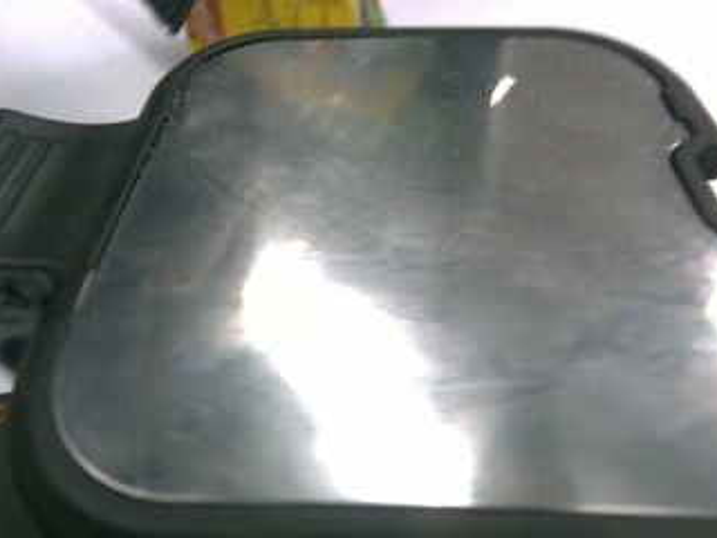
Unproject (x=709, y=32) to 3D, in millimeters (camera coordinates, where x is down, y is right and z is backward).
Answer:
(-109, 162, -223)

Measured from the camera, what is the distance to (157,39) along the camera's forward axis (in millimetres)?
251

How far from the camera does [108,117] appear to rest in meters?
0.211

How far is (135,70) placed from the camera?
233 mm

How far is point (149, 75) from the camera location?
0.753 feet

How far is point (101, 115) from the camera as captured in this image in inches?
8.38

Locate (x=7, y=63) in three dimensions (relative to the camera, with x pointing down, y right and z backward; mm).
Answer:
(-103, -177, -243)

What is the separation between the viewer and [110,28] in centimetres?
26.0

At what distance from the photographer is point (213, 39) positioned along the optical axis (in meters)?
0.199

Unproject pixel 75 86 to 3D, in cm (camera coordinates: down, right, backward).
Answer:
(-8.6, -13.4, -22.8)

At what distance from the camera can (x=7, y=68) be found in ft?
0.791

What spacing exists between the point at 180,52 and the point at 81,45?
2.27 inches

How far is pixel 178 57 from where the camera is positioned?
23.7 cm
